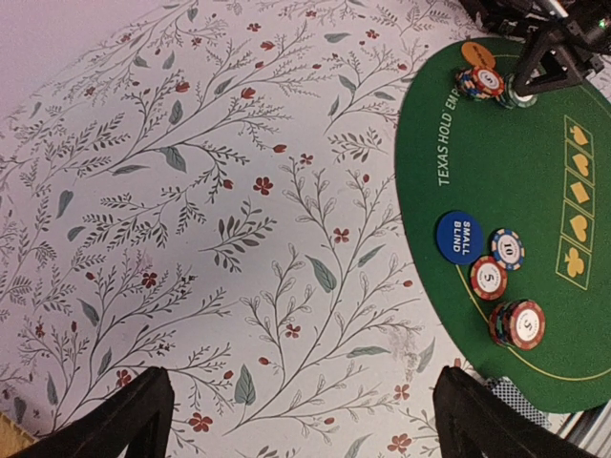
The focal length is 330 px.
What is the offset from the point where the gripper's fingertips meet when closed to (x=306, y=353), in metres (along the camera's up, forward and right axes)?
(-0.048, 0.146, 0.003)

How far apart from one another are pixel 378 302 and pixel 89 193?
28.8cm

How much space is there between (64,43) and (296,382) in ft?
1.554

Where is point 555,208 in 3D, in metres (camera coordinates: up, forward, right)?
(0.018, 0.278, 0.272)

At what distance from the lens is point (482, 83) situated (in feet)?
0.928

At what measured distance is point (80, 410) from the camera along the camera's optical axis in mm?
214

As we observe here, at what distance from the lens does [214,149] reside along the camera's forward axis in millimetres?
288

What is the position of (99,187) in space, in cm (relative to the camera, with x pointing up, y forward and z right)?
(3.7, 27.6, -19.9)

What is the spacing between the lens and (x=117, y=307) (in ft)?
0.802

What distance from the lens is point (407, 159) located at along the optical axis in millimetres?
288

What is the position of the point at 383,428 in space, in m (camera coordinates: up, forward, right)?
(-0.165, 0.222, 0.065)

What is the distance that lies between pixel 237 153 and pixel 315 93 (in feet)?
0.331

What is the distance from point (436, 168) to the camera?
286mm

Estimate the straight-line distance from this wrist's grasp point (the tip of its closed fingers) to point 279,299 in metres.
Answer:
0.159

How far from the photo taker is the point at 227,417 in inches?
8.76

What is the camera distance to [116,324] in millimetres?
240

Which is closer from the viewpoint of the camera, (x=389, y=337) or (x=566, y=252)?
(x=389, y=337)

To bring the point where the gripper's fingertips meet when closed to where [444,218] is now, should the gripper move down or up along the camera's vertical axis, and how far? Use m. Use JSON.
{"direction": "up", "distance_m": 0.058}

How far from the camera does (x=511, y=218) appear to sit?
0.897 ft

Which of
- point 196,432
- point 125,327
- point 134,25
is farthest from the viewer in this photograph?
point 134,25

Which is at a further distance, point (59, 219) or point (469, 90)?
point (469, 90)

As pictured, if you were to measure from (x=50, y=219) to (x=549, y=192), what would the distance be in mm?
529

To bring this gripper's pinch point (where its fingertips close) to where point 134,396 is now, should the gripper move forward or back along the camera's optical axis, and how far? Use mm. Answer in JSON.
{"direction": "back", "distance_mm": 23}

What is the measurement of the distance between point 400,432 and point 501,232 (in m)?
0.199

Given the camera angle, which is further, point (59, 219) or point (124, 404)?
point (59, 219)

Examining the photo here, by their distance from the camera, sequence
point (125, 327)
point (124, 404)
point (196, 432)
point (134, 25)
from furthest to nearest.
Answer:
point (134, 25)
point (125, 327)
point (196, 432)
point (124, 404)

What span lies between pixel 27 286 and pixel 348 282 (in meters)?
0.317
